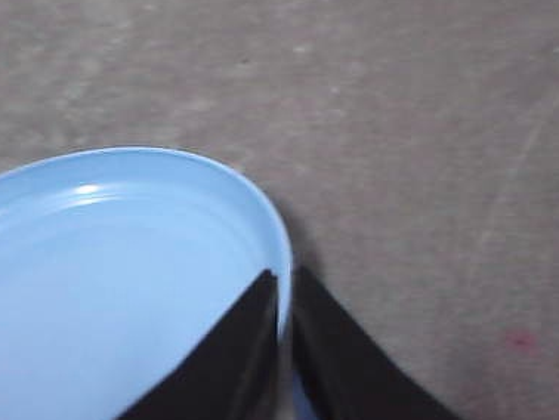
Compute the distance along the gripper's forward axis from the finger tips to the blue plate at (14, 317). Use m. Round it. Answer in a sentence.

The fingertips would draw even with the blue plate at (14, 317) after a forward move of 0.13 m.

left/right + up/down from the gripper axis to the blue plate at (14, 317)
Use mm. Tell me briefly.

Go 111 mm left and 100 mm down.

